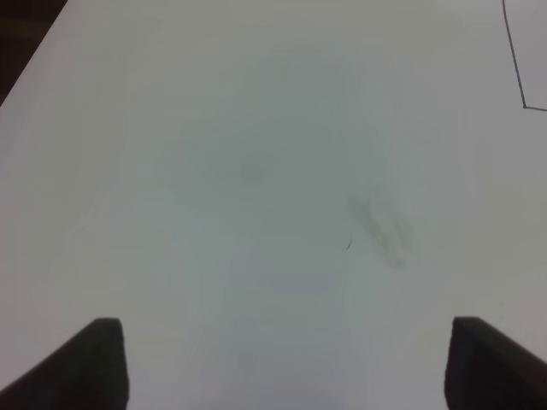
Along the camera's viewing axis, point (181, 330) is 0.362 m out.
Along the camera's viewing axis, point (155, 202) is 0.420 m out.
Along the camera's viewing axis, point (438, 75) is 0.511 m out.
